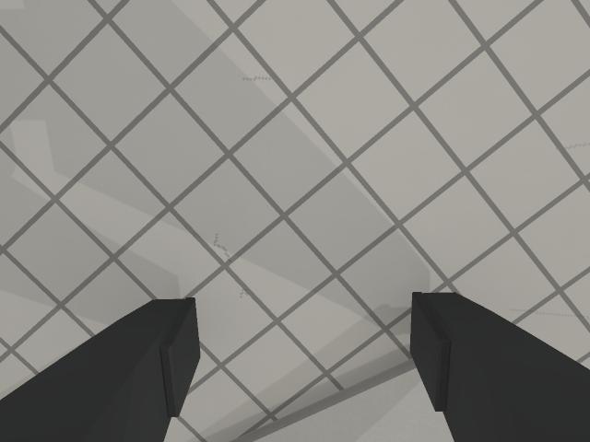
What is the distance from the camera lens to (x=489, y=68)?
105mm

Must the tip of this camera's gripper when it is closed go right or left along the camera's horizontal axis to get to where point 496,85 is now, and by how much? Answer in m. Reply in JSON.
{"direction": "right", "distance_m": 0.043}

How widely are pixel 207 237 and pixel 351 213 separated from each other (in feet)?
0.118

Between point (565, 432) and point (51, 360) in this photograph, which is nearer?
point (565, 432)

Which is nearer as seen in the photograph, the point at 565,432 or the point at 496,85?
the point at 565,432

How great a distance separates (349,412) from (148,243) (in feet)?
0.222

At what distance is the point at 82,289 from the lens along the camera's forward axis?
0.394 feet

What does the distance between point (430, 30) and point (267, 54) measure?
37mm

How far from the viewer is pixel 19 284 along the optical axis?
0.394 ft

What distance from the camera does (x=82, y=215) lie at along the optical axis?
11.5cm

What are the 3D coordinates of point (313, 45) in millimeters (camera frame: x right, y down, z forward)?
(4, -39, 105)

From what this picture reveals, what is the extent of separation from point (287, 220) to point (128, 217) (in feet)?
0.128

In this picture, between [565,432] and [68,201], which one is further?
[68,201]

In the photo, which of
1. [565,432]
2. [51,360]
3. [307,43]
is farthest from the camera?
[51,360]

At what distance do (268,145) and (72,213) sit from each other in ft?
0.169

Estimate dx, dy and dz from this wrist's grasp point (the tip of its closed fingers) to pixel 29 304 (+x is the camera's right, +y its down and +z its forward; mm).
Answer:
(-71, -4, 5)

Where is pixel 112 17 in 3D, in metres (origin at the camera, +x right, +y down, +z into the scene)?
(-0.041, -0.045, 0.104)

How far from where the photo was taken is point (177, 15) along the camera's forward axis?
0.340 feet

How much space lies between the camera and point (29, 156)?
0.112m

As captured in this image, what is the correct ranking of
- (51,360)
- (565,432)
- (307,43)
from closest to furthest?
(565,432) → (307,43) → (51,360)

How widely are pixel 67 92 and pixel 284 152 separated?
0.171 feet

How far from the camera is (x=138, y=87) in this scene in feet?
0.353

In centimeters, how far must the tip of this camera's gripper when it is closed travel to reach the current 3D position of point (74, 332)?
6.1

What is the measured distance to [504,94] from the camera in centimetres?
10.6

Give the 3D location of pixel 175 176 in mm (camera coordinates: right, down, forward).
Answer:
(-29, -11, 112)

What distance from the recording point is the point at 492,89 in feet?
0.348
